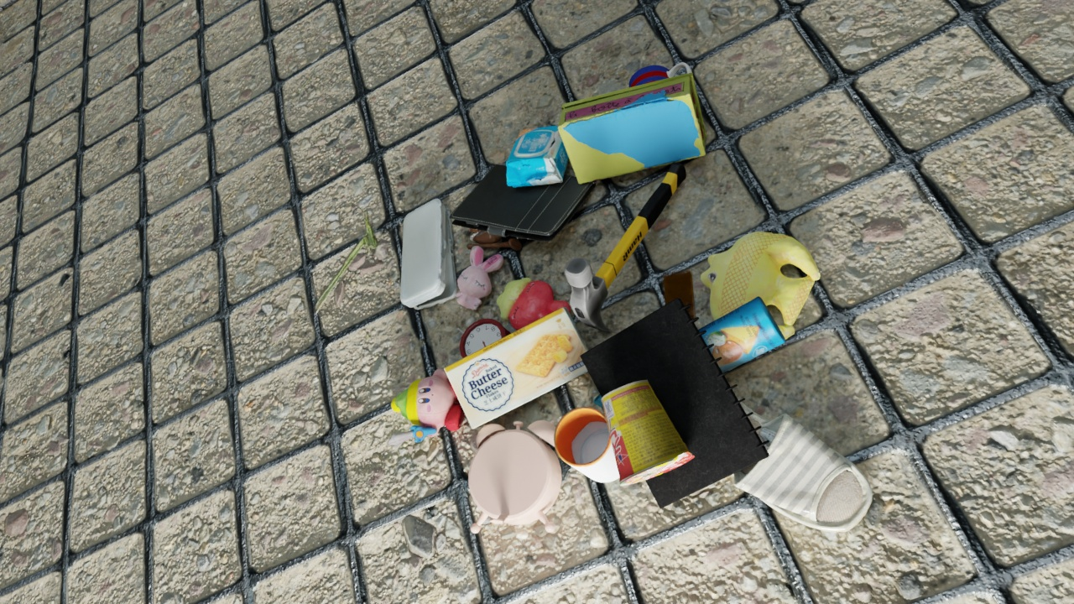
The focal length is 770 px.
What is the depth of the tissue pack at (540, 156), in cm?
132.9
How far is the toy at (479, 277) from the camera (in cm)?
130.5
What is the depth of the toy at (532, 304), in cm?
123.6
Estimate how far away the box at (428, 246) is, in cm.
137.1
